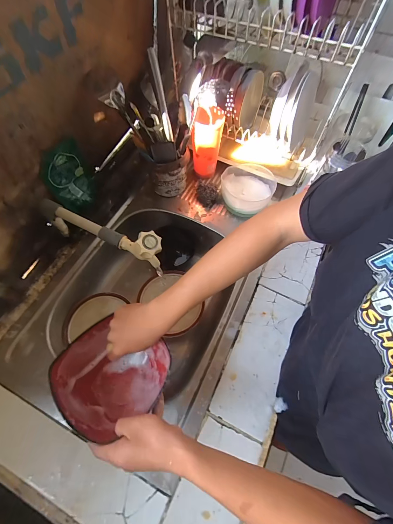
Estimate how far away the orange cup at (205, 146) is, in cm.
67.2
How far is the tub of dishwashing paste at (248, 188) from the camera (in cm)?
69.8
